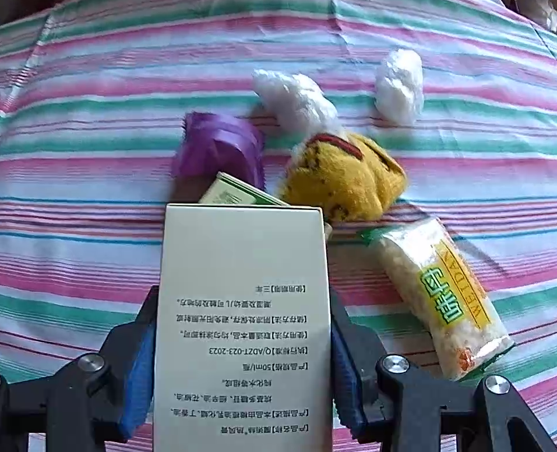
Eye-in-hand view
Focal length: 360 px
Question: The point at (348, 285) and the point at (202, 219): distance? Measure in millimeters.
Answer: 125 mm

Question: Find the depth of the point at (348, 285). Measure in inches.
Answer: 8.2 in

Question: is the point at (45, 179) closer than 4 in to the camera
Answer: no

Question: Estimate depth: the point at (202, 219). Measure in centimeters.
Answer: 10.7 cm

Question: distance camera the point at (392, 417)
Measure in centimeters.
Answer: 7.0 cm

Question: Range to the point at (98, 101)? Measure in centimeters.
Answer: 27.3 cm

